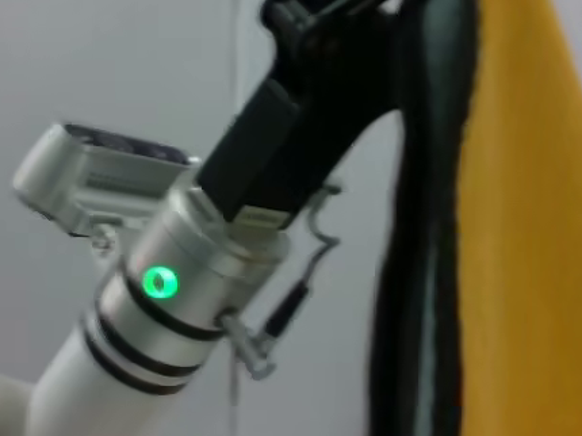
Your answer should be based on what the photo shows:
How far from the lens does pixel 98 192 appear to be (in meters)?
0.387

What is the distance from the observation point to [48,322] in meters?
0.590

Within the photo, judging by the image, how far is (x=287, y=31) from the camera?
292mm

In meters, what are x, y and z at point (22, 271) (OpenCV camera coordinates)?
(-0.195, 0.039, 0.590)

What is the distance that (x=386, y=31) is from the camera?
29.8 cm

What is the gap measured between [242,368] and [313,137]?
0.337 m

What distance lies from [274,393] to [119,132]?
22.9 cm

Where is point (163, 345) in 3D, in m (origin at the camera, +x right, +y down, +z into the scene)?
(-0.056, 0.056, 0.355)

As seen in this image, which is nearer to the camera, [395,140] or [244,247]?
[244,247]

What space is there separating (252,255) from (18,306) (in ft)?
1.013

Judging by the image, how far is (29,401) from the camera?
0.393m

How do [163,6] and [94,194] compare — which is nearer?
[94,194]

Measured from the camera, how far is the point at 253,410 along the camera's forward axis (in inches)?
24.31

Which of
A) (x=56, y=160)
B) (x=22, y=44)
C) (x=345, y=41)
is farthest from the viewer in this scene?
(x=22, y=44)

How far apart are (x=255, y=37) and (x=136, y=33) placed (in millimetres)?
91

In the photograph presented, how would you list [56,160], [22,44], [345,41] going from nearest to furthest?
[345,41] → [56,160] → [22,44]

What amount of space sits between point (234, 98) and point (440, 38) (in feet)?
1.183

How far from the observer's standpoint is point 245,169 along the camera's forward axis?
325 millimetres

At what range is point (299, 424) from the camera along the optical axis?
625mm

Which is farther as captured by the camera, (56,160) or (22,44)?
(22,44)

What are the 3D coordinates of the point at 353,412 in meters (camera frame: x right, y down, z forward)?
(0.048, 0.149, 0.634)

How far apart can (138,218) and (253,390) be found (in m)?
0.263

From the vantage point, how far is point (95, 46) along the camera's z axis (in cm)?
60.8
